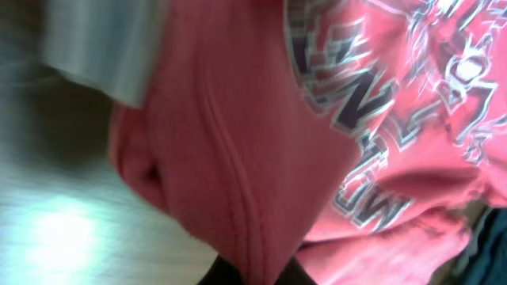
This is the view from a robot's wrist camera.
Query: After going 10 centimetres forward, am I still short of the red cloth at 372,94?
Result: no
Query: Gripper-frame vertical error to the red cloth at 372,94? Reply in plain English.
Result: Move the gripper 3.2 centimetres up.
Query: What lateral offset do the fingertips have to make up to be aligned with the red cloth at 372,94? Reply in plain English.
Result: Around 6.8 centimetres to the right.
